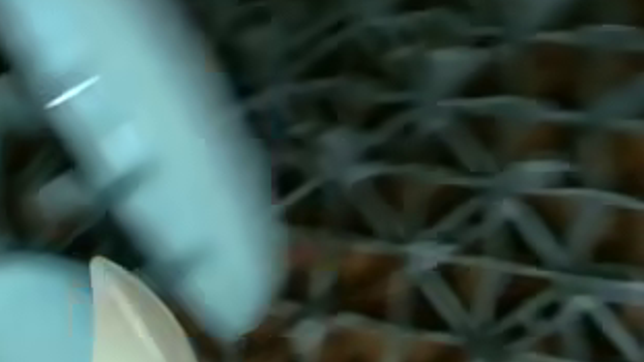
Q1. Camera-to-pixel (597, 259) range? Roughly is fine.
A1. 336 millimeters

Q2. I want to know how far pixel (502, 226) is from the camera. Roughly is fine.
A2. 336 millimeters

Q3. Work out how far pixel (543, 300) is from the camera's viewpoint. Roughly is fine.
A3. 332 millimeters

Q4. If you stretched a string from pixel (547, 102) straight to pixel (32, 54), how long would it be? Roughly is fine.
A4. 248 millimeters

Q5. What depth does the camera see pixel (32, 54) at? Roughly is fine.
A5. 307 millimeters

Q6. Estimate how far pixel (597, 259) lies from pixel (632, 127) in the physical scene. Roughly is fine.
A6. 63 millimeters

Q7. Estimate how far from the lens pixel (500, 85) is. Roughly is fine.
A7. 344 millimeters

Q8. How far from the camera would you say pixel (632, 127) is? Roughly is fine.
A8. 339 millimeters

